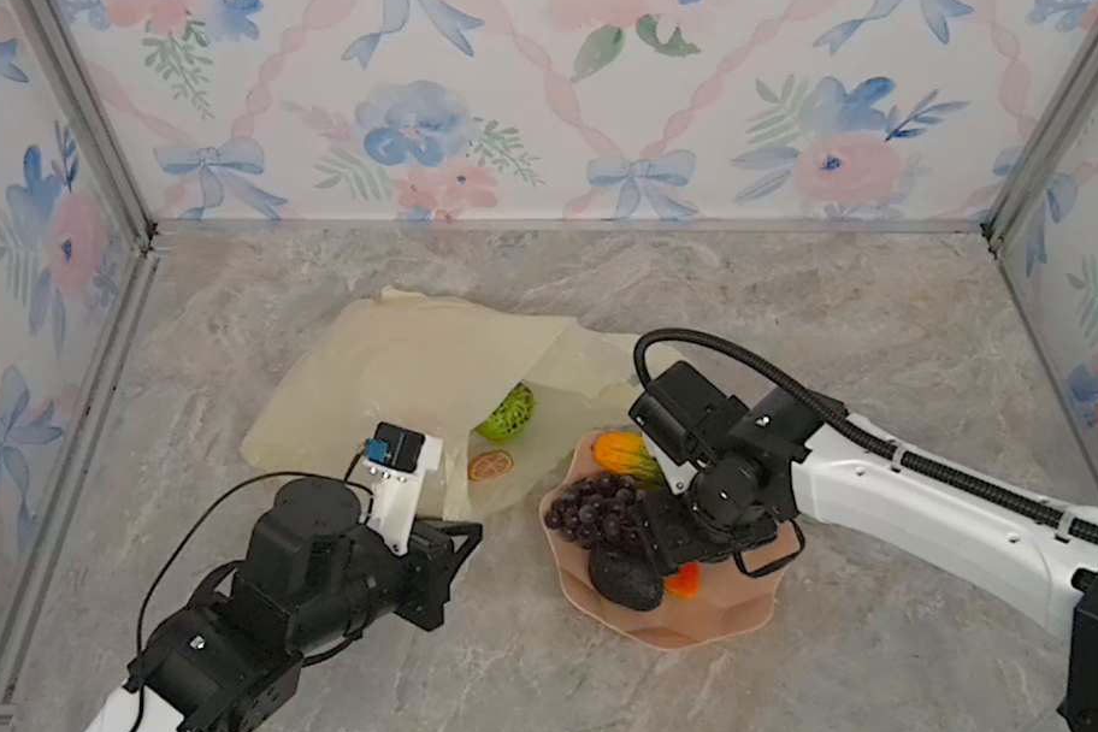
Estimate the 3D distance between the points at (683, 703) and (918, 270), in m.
0.67
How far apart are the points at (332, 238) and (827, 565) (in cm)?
74.7
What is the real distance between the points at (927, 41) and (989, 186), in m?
0.28
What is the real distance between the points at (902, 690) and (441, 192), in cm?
81.2
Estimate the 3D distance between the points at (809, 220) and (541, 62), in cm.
46.9
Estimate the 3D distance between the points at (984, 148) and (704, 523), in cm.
77.4
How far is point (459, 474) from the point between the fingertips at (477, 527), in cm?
4.7
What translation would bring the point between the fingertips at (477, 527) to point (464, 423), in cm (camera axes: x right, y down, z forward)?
-1.4, -8.4, 4.0
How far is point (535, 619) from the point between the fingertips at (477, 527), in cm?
18.8
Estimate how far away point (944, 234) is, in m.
1.25
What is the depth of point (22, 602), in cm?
94.9
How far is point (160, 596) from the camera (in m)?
0.59
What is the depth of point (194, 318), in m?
1.14
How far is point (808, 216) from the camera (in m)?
1.29
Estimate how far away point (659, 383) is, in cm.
69.4
